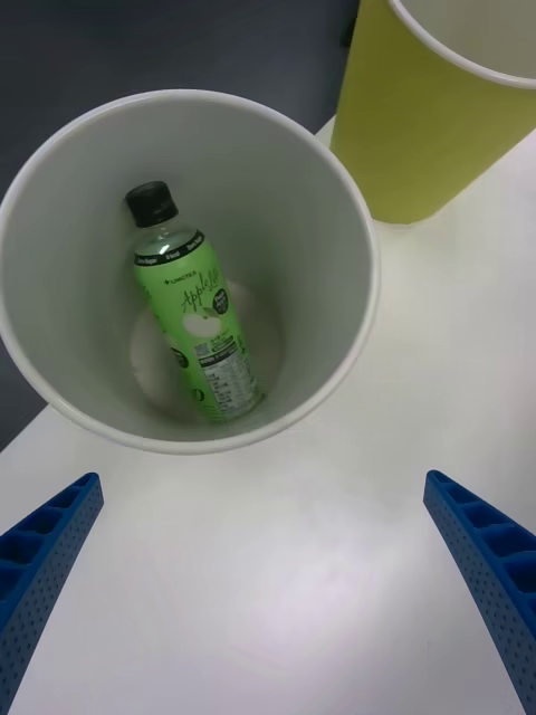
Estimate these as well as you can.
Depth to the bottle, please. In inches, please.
12.4in.
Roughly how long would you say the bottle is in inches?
8.1in.
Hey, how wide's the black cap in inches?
1.1in.
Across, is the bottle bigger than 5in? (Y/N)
N.
